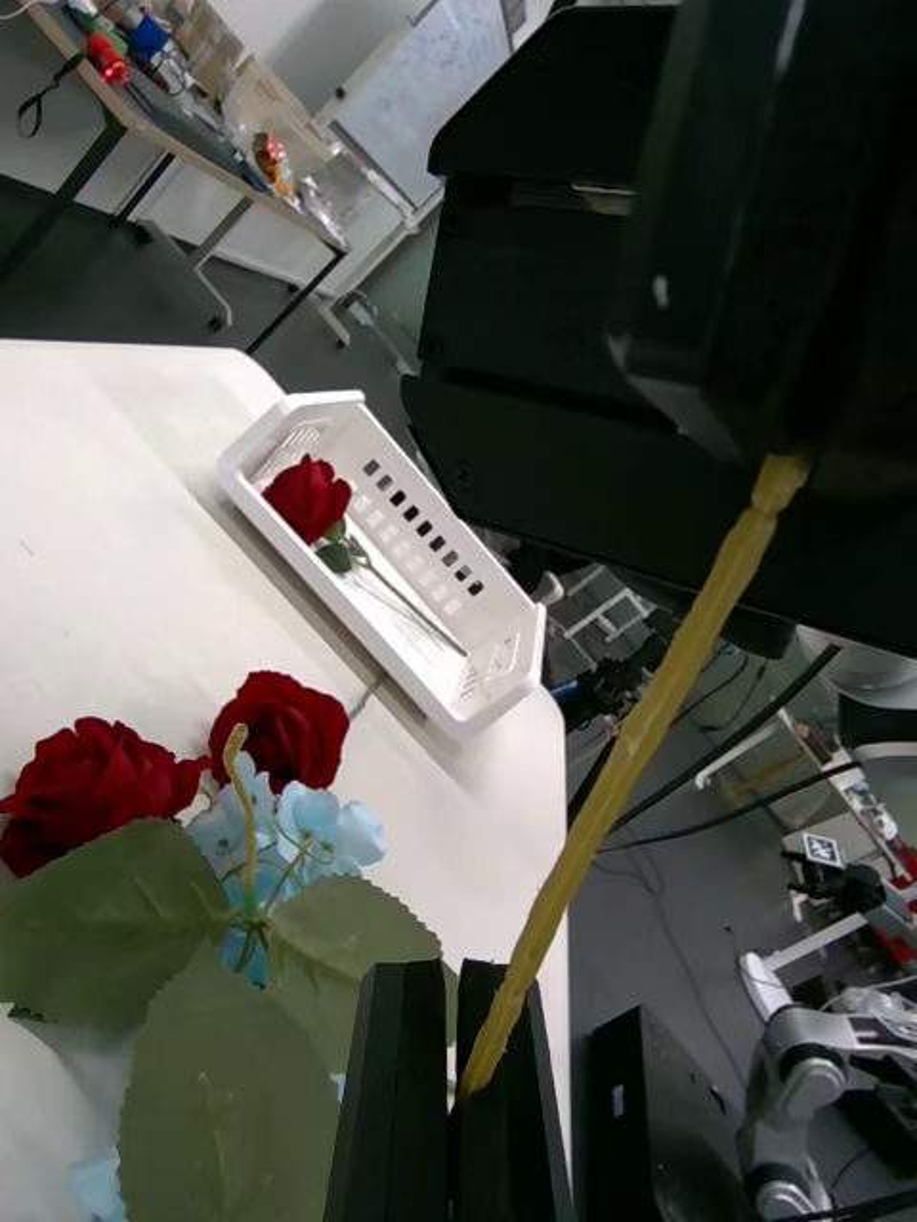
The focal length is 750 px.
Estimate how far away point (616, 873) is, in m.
3.019
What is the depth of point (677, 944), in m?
3.049
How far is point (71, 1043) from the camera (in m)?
0.311
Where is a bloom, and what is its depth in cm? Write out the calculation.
Pixel: (287, 728)
Endpoints: (216, 722), (342, 743)
Apparent size = √((342 - 216)² + (743 - 722)²) = 128 px
Actual size ≈ 8.3 cm
Distance from the camera = focal length × actual size / apparent size = 750 × 8.3 / 128 = 48.6 cm
